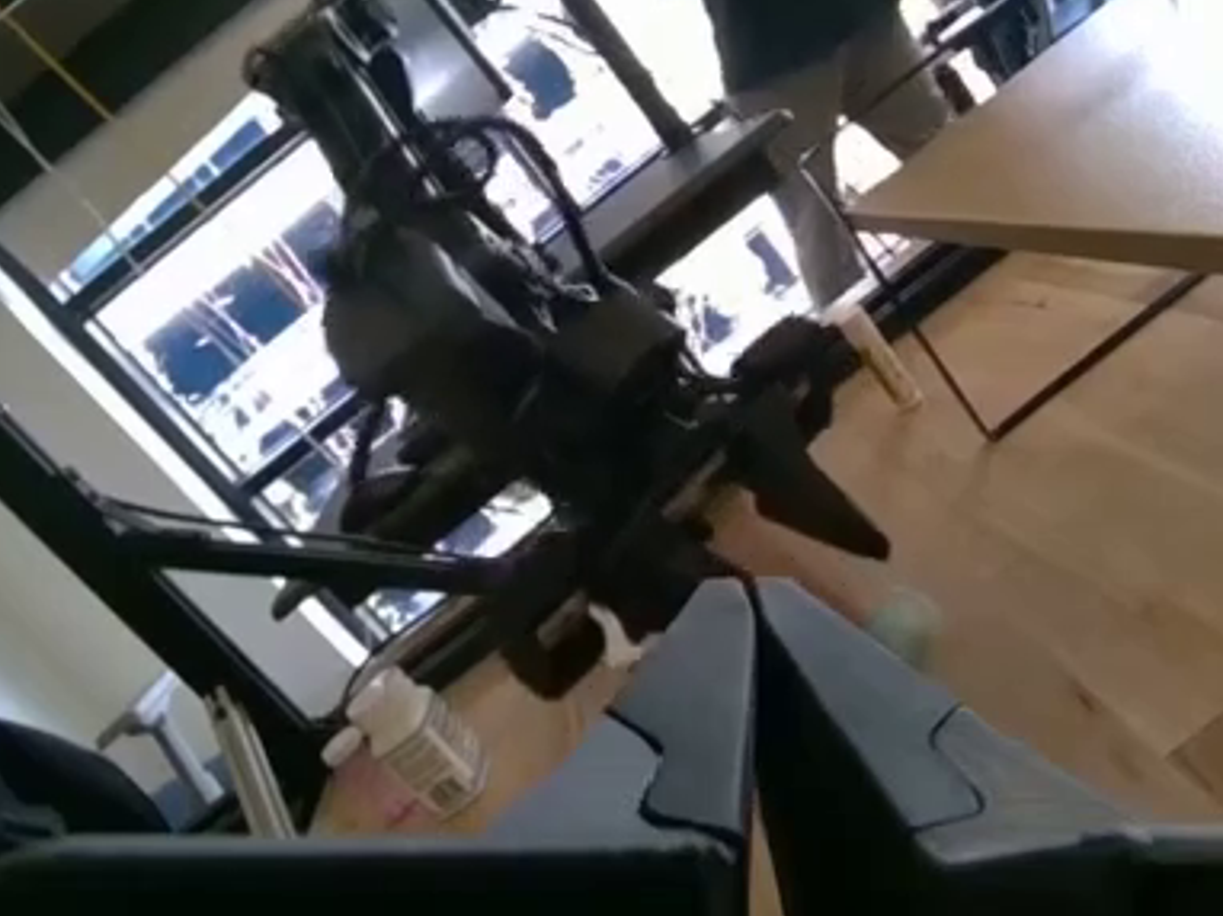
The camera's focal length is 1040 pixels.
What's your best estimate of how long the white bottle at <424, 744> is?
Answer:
3.5 in
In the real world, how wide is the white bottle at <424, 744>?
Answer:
1.8 in
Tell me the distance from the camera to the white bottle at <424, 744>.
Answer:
23.0 in
